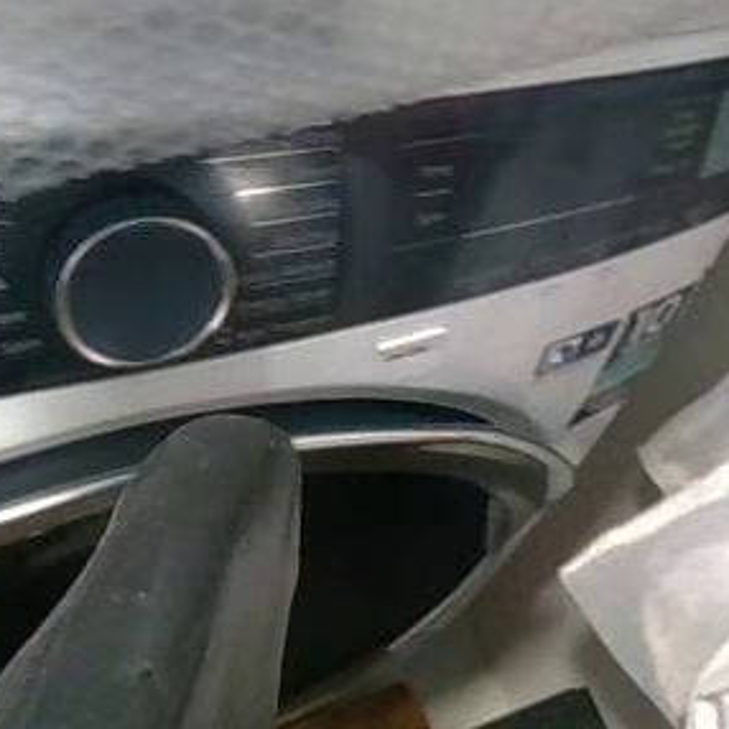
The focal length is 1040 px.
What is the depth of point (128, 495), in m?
0.081
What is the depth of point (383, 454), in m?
0.405
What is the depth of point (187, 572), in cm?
6.9
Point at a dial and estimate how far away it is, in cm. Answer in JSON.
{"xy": [144, 284], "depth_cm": 27.9}
